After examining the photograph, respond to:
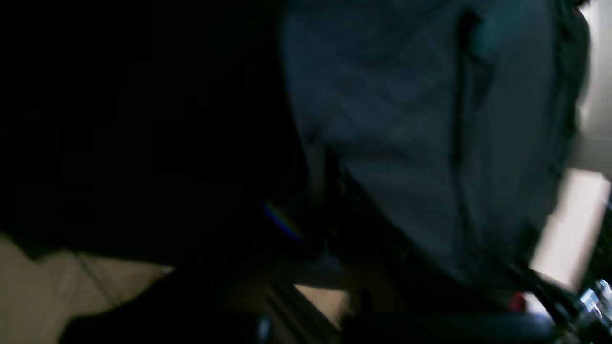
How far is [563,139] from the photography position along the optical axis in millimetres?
507

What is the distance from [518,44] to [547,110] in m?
0.17

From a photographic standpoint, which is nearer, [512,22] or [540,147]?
[512,22]

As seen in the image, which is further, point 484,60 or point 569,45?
point 569,45

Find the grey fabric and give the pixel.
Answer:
(420,134)

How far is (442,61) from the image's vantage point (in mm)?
258

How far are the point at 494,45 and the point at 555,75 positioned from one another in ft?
0.79

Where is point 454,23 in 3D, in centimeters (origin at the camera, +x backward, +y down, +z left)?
(-26.2, -15.4, -14.6)

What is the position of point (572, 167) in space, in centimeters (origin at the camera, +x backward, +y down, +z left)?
(-64.3, -1.7, -65.7)

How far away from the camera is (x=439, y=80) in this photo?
0.25 meters

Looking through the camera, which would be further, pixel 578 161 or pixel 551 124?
pixel 578 161

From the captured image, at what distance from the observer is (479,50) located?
0.28 m

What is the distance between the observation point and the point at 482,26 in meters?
0.28

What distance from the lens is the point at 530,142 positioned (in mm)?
413

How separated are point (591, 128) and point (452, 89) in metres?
0.67

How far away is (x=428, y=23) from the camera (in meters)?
0.24

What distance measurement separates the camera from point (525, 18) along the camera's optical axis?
0.35 meters

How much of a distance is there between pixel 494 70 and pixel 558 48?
0.25m
